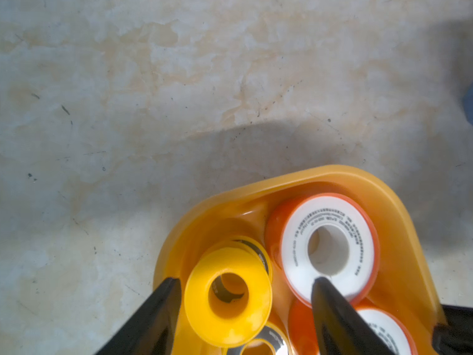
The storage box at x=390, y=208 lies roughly 10.4 cm from the fingertips.
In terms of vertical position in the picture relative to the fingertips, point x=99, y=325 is further down.
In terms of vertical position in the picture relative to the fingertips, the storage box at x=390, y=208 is further up.
